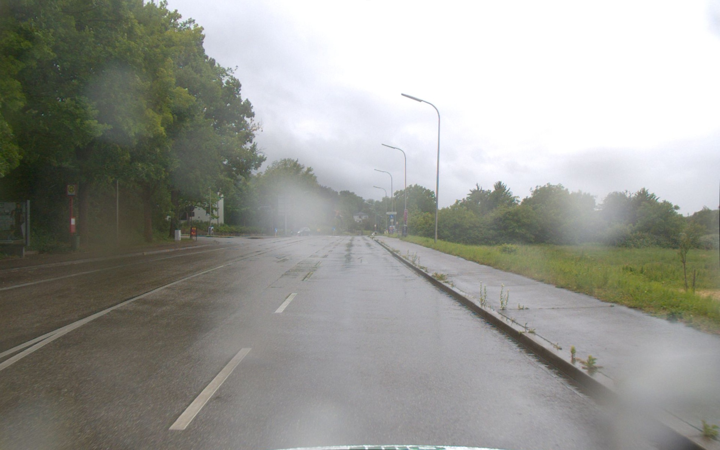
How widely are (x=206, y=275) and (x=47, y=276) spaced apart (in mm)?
4824

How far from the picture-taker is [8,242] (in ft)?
84.4

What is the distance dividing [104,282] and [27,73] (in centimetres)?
818

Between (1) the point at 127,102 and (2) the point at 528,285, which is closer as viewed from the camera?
(2) the point at 528,285

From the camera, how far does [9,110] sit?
17.8 metres

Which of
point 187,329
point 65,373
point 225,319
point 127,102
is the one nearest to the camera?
point 65,373

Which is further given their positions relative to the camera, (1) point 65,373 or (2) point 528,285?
(2) point 528,285

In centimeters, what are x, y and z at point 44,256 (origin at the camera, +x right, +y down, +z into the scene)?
(-1446, 151, 2728)

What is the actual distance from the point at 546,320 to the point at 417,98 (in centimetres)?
2902

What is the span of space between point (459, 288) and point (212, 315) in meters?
6.05

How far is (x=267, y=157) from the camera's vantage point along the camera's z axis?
59.6 metres

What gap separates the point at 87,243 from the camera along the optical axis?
1303 inches

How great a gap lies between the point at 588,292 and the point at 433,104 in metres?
26.2

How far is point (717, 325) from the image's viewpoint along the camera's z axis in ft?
25.7

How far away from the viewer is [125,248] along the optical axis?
36.6 metres

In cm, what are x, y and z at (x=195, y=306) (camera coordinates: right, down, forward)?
(-303, 145, 1077)

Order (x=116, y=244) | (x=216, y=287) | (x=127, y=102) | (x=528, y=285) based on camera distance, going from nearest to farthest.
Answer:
(x=528, y=285), (x=216, y=287), (x=127, y=102), (x=116, y=244)

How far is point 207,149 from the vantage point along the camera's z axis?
40480 millimetres

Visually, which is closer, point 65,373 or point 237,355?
point 65,373

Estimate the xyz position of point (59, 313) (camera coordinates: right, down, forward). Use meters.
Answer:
(-5.19, 1.48, 10.24)

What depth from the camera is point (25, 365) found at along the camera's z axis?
638cm

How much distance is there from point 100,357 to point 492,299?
722cm

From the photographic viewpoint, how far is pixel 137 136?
22291 millimetres
